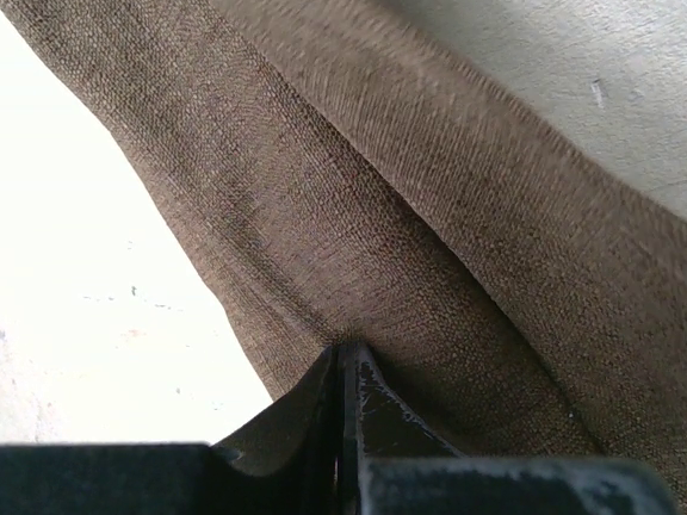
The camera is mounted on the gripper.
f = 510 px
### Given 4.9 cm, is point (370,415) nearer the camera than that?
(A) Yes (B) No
(B) No

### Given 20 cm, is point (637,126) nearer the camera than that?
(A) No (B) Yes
(B) Yes

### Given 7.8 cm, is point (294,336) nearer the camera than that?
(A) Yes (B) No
(B) No

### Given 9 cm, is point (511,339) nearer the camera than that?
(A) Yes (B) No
(B) No

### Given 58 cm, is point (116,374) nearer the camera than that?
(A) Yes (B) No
(A) Yes

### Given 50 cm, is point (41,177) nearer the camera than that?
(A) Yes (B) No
(A) Yes

